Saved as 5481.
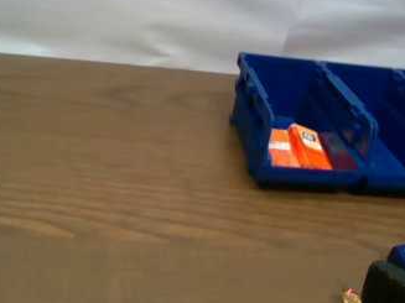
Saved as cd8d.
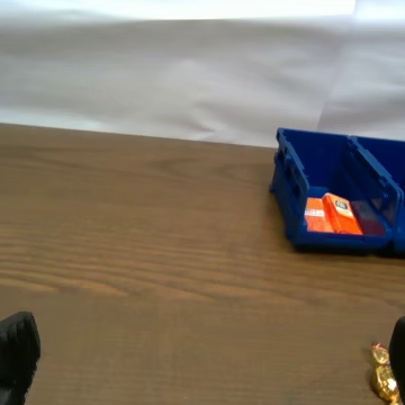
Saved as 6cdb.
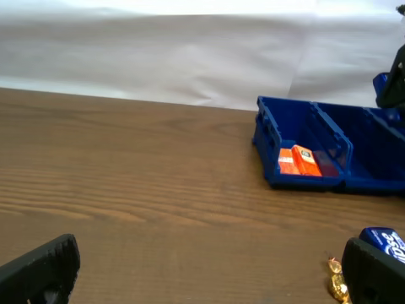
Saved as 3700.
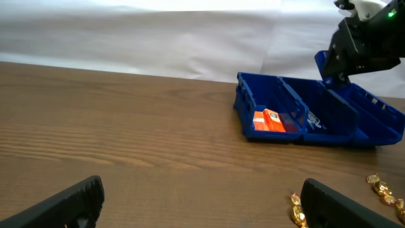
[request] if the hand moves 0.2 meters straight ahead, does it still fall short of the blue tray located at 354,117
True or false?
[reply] True.
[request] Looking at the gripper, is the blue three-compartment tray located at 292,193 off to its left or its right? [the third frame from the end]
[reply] right
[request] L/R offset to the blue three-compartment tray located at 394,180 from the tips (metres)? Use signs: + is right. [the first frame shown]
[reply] 0.209
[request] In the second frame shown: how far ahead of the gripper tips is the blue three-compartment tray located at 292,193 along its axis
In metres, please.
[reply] 0.299
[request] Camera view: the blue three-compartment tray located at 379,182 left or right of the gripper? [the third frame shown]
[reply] right
